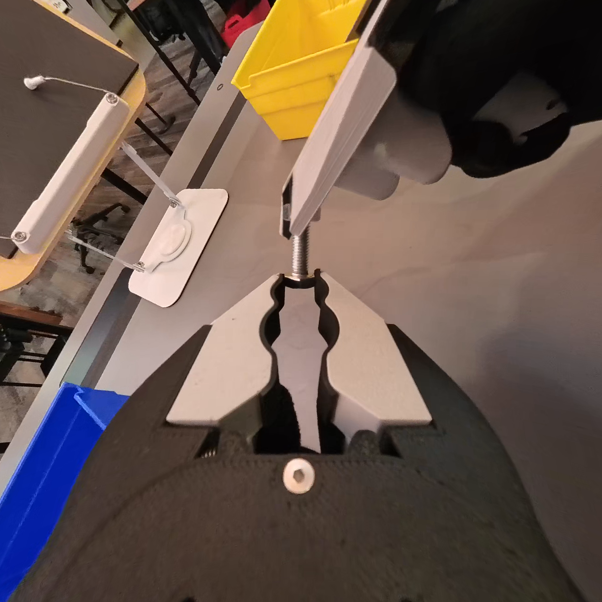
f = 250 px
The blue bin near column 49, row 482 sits 27.5cm from the camera.
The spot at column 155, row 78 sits 343.3cm from the camera.
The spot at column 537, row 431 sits 17.0cm from the camera.
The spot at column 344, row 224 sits 30.3cm from the camera.
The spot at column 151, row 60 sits 379.5cm from the camera.
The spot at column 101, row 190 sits 288.6cm from the camera.
